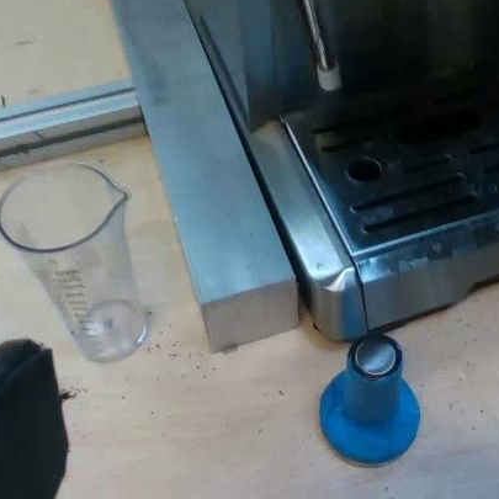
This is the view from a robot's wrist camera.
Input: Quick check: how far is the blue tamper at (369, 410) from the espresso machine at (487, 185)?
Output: 141 mm
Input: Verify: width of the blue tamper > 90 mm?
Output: no
